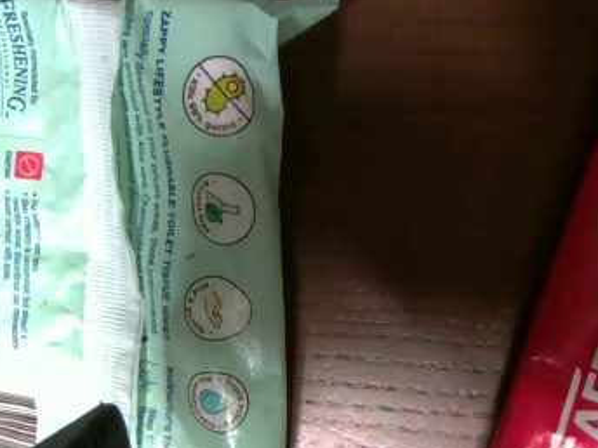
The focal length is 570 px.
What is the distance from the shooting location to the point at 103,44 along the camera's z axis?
0.334 feet

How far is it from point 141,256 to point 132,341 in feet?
0.056

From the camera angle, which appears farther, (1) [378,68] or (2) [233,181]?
(1) [378,68]

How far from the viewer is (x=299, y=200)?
0.125 m

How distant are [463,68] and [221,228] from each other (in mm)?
60

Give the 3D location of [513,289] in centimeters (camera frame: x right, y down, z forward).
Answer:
(4.6, 1.4, 11.7)

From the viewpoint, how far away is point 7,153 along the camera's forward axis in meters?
0.113

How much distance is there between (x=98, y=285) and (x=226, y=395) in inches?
1.27

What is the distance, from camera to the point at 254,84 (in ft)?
0.313

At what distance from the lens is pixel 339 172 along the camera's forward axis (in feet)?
0.402

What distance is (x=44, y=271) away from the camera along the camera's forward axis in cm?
11.4

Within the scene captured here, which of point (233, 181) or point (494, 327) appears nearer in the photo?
point (233, 181)

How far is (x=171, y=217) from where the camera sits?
0.340 ft

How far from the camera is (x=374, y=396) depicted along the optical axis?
0.125 meters

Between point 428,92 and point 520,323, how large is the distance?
2.10 inches

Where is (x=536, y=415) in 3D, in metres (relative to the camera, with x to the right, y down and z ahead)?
(0.048, 0.039, 0.109)

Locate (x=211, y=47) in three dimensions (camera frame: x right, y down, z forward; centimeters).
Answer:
(-1.4, -2.9, 9.6)

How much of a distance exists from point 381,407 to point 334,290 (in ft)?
0.094

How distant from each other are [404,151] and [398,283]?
0.094ft

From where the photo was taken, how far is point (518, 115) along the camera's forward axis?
0.374 feet
